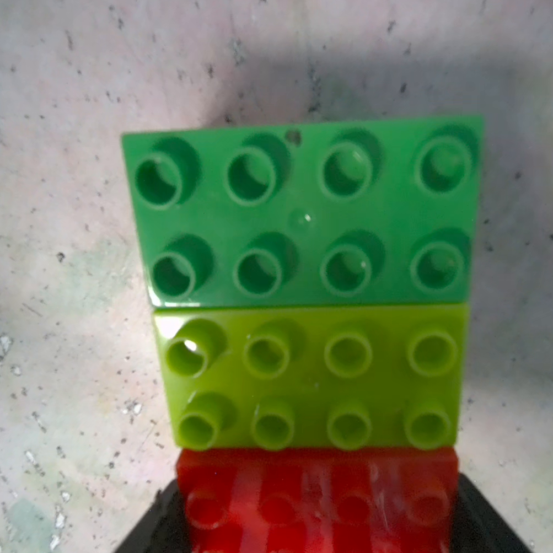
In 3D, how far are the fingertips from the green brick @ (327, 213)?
6.7 cm

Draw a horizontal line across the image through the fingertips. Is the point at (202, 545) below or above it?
below

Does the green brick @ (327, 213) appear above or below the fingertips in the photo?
above

